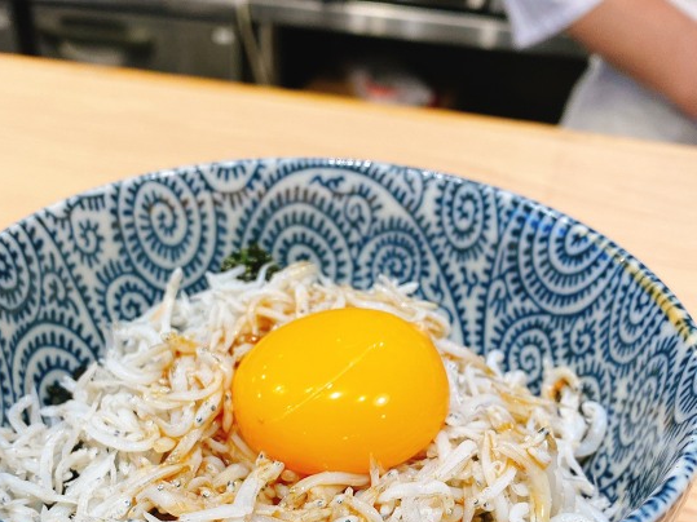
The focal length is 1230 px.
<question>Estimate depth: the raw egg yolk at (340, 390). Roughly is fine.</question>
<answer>Roughly 0.22 m.</answer>
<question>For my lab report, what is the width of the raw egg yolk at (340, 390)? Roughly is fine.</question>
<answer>Best guess: 0.04 m.</answer>
